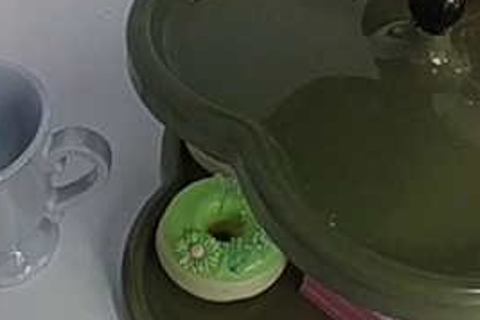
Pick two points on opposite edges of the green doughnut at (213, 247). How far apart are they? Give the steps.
Real size ≈ 6.4 cm
Opposite edges: (179, 193), (246, 297)
Size in pixels = √((246 − 179)² + (297 − 193)²) = 124 px
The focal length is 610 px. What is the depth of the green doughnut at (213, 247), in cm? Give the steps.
Distance from the camera = focal length × real size ÷ size in pixels = 610 × 6.4 ÷ 124 = 31.5 cm
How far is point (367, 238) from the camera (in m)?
0.189
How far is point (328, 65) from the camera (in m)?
0.243
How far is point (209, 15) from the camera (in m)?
0.258
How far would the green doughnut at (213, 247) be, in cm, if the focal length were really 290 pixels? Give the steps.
Distance from the camera = focal length × real size ÷ size in pixels = 290 × 6.4 ÷ 124 = 15.0 cm
